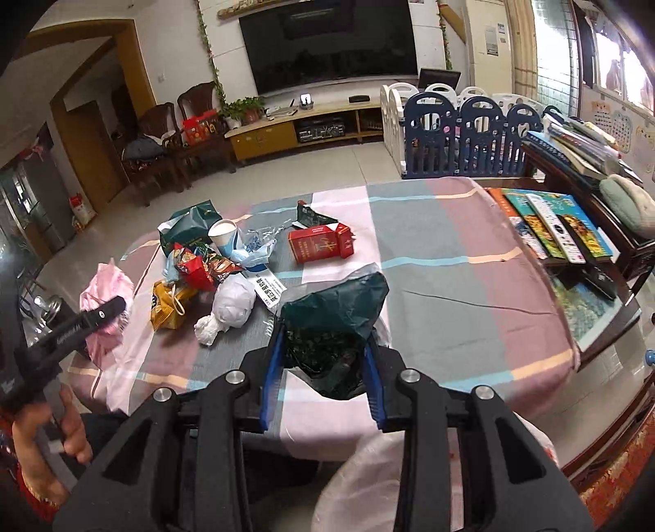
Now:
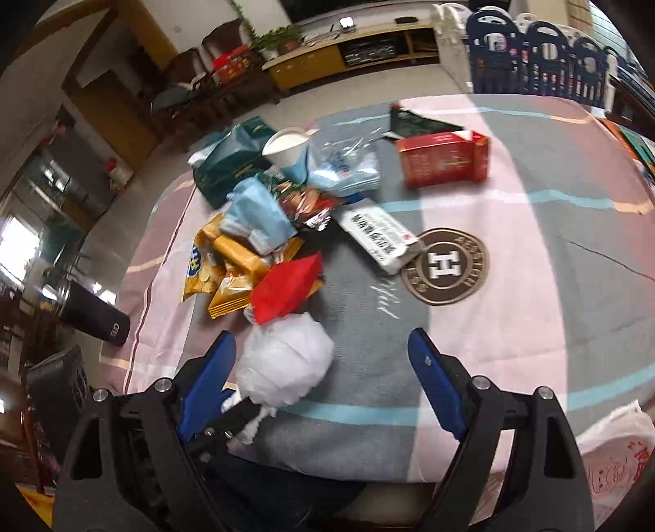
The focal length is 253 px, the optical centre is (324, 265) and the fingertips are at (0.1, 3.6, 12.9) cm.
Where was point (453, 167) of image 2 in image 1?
[325, 248]
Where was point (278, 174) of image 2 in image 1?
[215, 250]
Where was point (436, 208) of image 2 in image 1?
[310, 275]
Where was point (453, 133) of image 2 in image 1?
[327, 225]
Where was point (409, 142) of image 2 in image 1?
[295, 233]
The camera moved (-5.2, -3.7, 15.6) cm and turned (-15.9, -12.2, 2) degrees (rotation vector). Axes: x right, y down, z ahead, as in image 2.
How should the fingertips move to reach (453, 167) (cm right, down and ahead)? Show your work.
In image 1: (325, 248)
Lens distortion: too large to triangulate
Depth by eye ~ 23.0 cm
Right of the camera ~ 13.8 cm
Down from the camera ~ -10.5 cm
From the fingertips = (right, down, depth) - fingertips = (13.8, -10.5, 23.0) - (0.1, 3.6, 12.9) = (13.7, -14.1, 10.1) cm
Between the fingers? no
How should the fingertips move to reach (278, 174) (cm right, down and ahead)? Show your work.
In image 1: (215, 250)
Lens distortion: small
Without the rotation = (215, 250) rotated by (15.9, 12.2, -2) degrees = (269, 183)
Parallax in x = 269 - 278 = -9 px, too small to triangulate
Depth by eye ~ 25.6 cm
Right of the camera ~ -5.0 cm
Down from the camera ~ -9.8 cm
From the fingertips = (right, down, depth) - fingertips = (-5.0, -9.8, 25.6) - (0.1, 3.6, 12.9) = (-5.1, -13.4, 12.7) cm
Between the fingers? no
